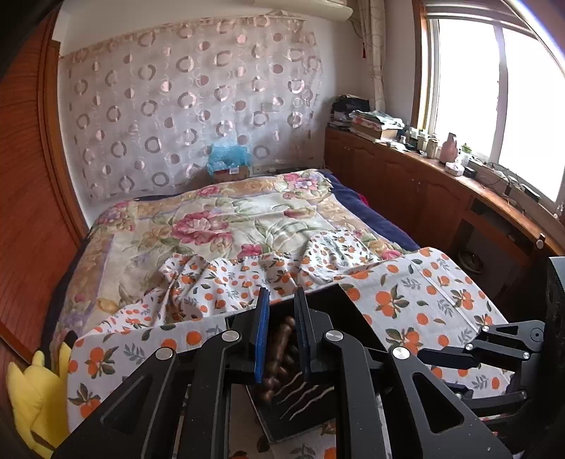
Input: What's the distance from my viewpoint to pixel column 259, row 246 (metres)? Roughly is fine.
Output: 0.82 metres
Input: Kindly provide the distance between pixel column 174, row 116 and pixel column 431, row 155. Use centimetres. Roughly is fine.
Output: 203 centimetres
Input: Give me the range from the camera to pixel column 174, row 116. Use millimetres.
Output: 1399 millimetres
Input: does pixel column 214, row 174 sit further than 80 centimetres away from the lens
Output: Yes
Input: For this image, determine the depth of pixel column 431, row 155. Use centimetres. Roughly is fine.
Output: 124 centimetres
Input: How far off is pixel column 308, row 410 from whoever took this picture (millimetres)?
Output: 158 millimetres
